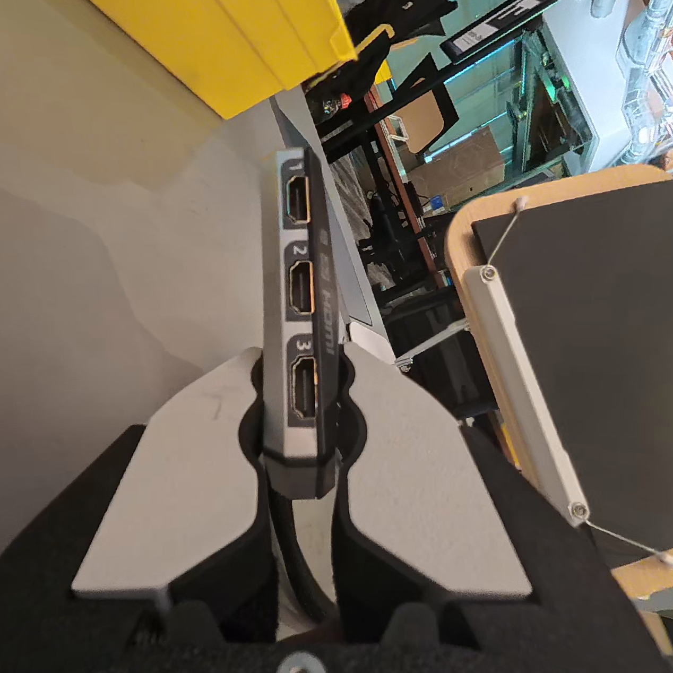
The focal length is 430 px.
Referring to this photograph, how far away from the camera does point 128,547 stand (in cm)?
6.2

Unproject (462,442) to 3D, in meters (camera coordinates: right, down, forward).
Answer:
(0.026, 0.023, 0.090)

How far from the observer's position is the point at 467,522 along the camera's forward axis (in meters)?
0.071

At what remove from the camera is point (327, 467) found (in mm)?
95

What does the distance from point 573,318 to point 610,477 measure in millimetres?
127

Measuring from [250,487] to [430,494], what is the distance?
0.033 m

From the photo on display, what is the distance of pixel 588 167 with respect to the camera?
530.2 centimetres

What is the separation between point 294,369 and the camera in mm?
102

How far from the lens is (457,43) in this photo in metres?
0.994

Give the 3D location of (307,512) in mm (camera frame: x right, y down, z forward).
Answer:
(-17, 99, 224)

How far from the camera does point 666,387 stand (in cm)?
36.3

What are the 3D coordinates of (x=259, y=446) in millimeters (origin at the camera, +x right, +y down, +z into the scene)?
(-19, 28, 102)

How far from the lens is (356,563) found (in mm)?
67

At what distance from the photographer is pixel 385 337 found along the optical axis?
582 mm
